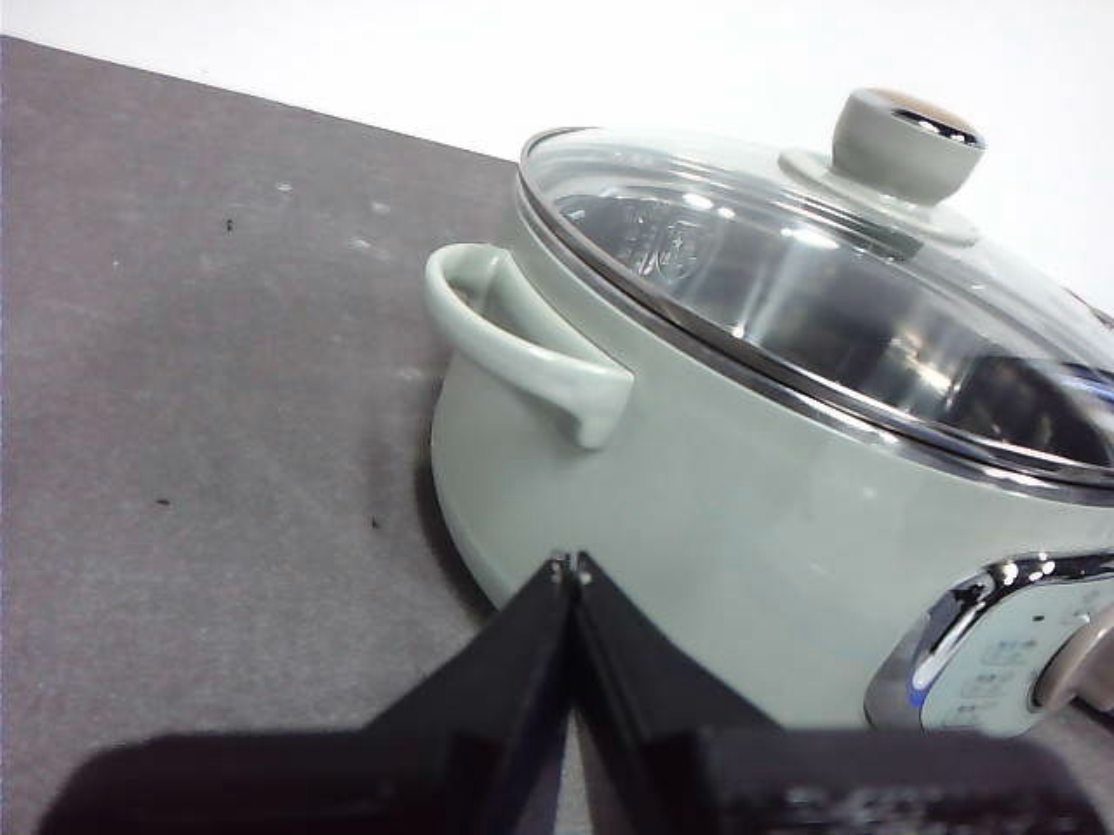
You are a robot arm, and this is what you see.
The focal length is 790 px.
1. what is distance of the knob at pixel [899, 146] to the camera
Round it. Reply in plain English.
In camera coordinates, the knob at pixel [899, 146] has a depth of 24 centimetres.
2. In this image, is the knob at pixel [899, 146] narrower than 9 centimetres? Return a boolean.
True
